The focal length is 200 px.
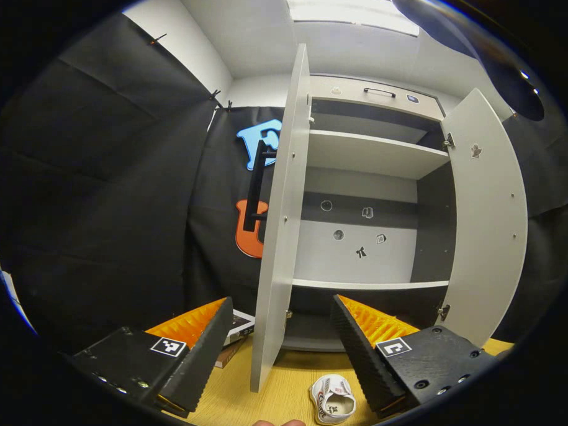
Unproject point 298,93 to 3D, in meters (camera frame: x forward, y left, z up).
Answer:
(0.284, -0.024, 0.234)

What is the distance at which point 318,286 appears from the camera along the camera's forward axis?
0.455m

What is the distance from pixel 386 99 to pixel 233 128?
901 millimetres

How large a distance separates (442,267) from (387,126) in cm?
63.6

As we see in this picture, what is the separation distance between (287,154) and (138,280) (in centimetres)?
79.3

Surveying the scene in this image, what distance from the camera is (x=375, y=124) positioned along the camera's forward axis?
655mm

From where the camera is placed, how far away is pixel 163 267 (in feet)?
2.321

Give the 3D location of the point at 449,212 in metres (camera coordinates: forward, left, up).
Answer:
(0.490, -0.551, 0.001)

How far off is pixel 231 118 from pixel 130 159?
0.770 m

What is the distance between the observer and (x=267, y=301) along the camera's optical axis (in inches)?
7.97

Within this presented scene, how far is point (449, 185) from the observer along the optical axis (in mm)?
496

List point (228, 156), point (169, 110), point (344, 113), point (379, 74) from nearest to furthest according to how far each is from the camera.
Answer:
point (344, 113)
point (169, 110)
point (228, 156)
point (379, 74)

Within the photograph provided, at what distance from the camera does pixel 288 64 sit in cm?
195.4

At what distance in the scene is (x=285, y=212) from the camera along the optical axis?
25.4cm

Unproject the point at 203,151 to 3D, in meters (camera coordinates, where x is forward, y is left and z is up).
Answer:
(0.998, 0.449, 0.387)

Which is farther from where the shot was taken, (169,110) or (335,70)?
(335,70)

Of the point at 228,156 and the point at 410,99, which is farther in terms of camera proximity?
the point at 228,156

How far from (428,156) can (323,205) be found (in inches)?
17.34

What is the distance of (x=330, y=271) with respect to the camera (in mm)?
695

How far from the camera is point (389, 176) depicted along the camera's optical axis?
717 millimetres

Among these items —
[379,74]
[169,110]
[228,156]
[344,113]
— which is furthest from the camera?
[379,74]

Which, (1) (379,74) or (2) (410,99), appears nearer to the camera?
(2) (410,99)

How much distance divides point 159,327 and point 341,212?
0.703 metres
